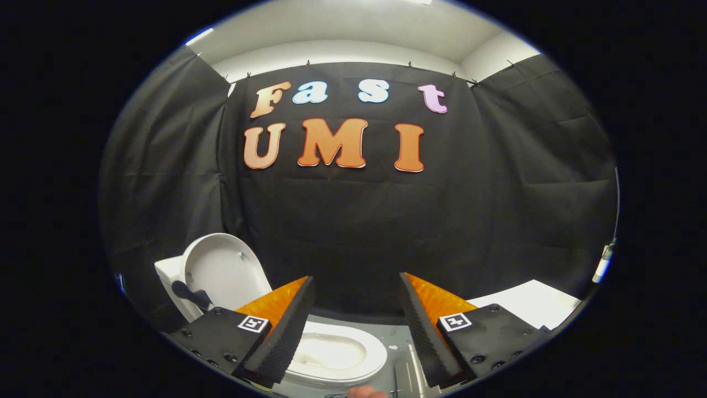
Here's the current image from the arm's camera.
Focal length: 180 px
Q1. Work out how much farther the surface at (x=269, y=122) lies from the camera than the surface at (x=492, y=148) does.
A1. 15.3cm.

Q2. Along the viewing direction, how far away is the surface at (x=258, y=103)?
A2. 108.6cm.

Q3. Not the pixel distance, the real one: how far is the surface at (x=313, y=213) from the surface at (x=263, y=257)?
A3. 61.3cm.

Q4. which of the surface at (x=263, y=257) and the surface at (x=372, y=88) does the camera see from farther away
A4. The surface at (x=263, y=257).

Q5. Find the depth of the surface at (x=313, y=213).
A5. 109.1cm.

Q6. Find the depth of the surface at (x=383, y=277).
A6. 108.4cm.

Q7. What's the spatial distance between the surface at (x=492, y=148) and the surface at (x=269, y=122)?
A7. 163.9cm.

